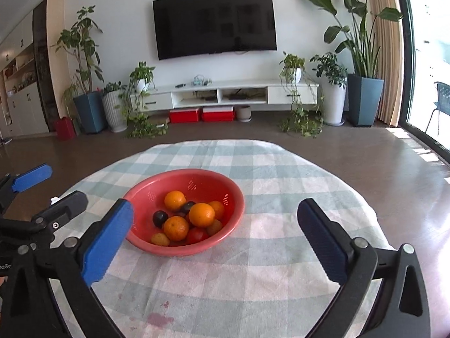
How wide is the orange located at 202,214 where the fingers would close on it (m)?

0.038

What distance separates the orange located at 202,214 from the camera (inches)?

10.6

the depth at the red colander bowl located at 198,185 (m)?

0.368

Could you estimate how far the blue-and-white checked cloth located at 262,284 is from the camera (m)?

0.203

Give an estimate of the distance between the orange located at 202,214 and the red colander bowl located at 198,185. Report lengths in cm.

10.3

